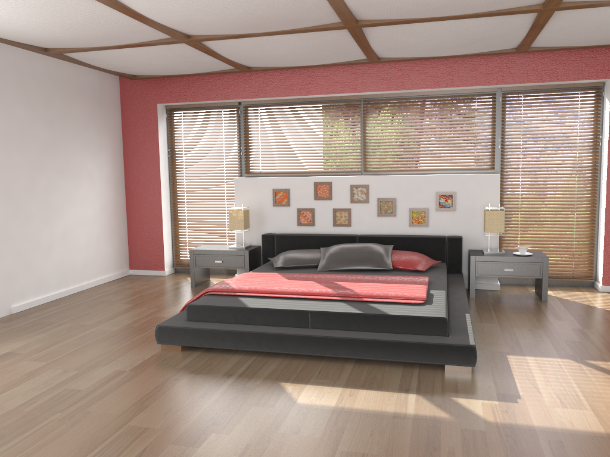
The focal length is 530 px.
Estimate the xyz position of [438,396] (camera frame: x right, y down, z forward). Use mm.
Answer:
(743, 936, 2947)

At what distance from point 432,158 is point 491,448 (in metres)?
3.89

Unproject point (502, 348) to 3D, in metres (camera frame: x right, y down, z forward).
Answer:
(1.38, 0.84, 3.69)

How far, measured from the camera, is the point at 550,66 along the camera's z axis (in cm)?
524

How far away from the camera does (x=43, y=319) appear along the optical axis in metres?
4.66

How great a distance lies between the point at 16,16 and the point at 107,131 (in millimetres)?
2696

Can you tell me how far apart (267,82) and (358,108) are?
3.52ft

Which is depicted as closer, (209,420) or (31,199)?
(209,420)

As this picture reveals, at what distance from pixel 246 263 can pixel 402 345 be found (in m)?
2.71

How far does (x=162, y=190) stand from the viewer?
21.3ft

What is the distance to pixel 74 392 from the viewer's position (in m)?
3.08

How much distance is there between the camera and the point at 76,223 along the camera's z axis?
573 cm

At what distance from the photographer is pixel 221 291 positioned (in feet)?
13.6

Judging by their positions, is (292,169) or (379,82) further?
(292,169)

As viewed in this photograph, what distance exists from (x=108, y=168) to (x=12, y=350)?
2906 mm

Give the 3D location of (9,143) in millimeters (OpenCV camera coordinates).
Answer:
(-2700, -777, 4833)

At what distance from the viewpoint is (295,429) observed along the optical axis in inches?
102

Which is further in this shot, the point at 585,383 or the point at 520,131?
the point at 520,131

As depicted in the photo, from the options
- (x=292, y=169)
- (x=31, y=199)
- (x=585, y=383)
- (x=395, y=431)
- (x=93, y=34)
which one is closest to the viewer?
(x=395, y=431)

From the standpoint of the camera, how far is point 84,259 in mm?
5865

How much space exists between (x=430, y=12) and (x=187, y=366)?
2921mm

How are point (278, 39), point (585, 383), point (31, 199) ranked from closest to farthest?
1. point (585, 383)
2. point (278, 39)
3. point (31, 199)

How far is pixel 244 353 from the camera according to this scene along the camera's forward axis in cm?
370
